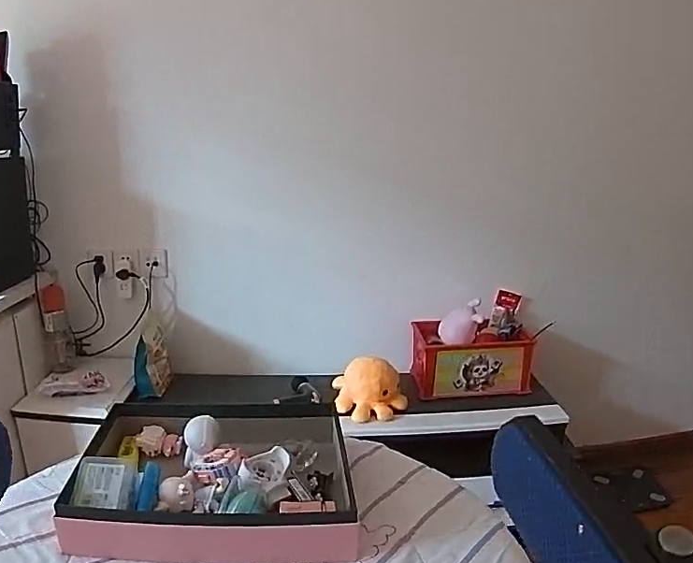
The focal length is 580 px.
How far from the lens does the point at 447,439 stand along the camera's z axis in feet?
4.564

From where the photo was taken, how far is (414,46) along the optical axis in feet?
5.164

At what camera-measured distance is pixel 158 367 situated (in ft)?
5.077

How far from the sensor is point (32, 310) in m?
1.446

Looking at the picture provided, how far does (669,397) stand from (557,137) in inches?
40.36

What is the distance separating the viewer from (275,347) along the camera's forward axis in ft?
5.598

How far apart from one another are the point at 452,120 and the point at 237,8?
70.2cm

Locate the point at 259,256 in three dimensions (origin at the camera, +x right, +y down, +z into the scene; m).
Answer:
(-0.251, -0.071, 1.654)

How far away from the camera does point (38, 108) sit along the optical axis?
4.988ft

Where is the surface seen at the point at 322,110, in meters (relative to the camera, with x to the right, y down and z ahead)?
(-0.061, -0.482, 1.590)

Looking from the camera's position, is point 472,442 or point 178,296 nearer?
point 472,442

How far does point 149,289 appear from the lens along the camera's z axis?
1.631 meters

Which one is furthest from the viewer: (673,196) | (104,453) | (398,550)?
(673,196)

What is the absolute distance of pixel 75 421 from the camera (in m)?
1.312

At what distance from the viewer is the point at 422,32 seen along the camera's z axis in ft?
5.140

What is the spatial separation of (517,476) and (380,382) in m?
1.352

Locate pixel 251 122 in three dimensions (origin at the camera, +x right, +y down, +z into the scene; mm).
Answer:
(-264, -453, 1581)

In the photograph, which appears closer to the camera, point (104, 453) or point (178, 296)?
point (104, 453)

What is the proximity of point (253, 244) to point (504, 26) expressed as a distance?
100.4cm

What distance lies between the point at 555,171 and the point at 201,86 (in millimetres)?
1087

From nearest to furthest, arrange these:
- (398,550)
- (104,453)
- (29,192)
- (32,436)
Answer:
(398,550) → (104,453) → (32,436) → (29,192)

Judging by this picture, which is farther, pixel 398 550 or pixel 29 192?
pixel 29 192

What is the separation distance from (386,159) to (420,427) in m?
0.746
